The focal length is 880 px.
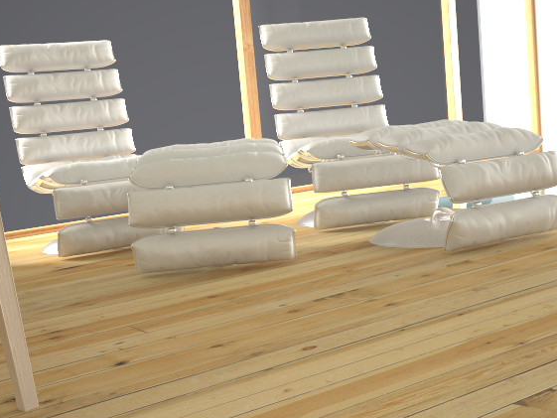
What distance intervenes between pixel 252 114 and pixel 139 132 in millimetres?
795

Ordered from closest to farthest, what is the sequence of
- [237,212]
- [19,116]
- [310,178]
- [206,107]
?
[237,212]
[19,116]
[206,107]
[310,178]

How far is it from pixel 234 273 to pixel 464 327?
1.11 meters

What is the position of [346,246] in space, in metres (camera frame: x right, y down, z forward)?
(0.26, 0.14, 3.35)

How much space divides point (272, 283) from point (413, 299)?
0.54 meters

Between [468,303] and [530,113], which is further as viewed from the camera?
[530,113]

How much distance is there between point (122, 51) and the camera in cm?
495

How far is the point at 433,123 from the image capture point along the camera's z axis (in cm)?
347

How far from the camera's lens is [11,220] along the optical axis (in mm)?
4583

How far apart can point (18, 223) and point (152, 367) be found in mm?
2916

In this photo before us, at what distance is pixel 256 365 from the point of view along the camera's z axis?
187 cm

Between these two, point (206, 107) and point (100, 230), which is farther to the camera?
point (206, 107)

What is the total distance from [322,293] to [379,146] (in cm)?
87

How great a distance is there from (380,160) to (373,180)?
91 millimetres

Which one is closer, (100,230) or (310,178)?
(100,230)

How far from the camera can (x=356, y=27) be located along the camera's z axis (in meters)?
4.48

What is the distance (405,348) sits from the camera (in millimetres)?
1898

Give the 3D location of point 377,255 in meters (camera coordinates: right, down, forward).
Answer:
(0.35, 0.16, 3.09)

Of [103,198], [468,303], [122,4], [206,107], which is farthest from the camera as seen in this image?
[206,107]

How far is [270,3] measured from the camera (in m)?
5.56

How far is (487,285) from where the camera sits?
8.07ft

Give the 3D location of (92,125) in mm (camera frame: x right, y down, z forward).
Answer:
(-912, -409, 4304)

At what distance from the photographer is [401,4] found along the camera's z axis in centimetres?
626
